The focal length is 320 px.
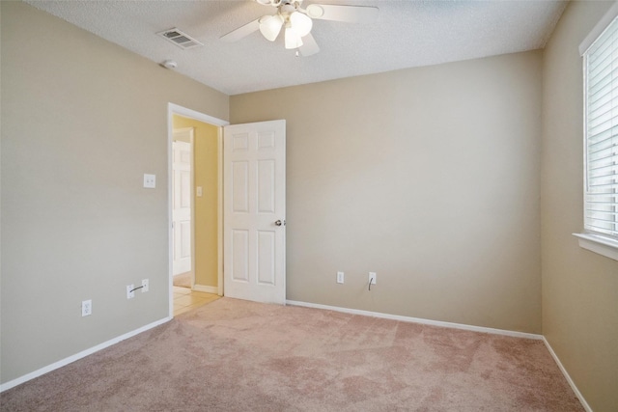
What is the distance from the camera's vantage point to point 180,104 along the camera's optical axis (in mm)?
3250

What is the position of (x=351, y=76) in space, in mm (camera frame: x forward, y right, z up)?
(3332, 439, 1353)

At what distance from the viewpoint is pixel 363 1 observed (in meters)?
2.07

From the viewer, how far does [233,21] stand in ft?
7.57

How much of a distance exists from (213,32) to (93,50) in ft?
3.15

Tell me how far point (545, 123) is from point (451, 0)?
1.32 metres

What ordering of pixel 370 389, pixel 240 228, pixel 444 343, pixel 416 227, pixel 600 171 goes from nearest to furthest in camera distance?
1. pixel 600 171
2. pixel 370 389
3. pixel 444 343
4. pixel 416 227
5. pixel 240 228

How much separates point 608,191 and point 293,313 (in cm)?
270

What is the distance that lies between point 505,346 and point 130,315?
3157mm

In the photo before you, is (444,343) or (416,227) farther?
(416,227)

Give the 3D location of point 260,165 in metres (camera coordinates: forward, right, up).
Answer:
(3.68, -0.56, 0.47)

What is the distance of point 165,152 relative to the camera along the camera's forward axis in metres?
3.11

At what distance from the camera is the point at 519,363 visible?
230 cm

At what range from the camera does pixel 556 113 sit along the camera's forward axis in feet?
7.59

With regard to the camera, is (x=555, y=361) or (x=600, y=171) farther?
(x=555, y=361)

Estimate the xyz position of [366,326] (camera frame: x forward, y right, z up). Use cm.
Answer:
(299, 54, -113)

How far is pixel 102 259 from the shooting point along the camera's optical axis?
2.57 meters

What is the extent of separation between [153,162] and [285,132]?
1406 millimetres

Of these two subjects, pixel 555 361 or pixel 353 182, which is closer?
pixel 555 361

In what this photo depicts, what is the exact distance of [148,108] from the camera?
115 inches

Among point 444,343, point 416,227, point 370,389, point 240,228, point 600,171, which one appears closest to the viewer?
point 600,171

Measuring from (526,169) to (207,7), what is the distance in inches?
110

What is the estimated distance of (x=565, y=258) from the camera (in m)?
2.13
